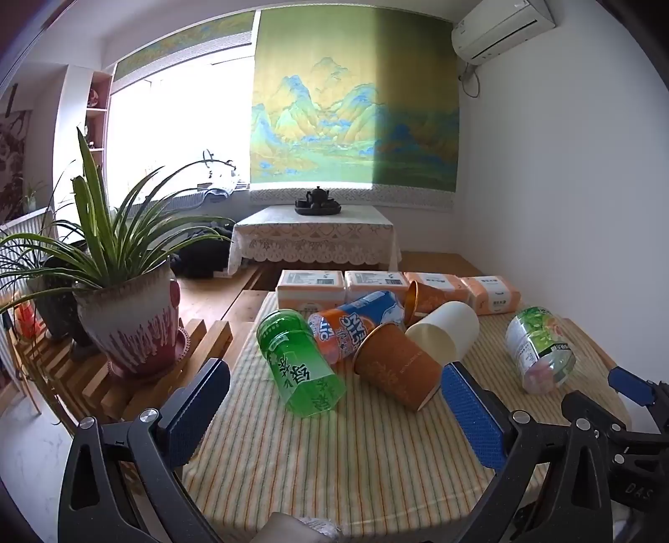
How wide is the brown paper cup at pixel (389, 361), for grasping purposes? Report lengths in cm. approximately 5.9 cm
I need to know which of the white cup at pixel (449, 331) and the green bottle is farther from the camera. the white cup
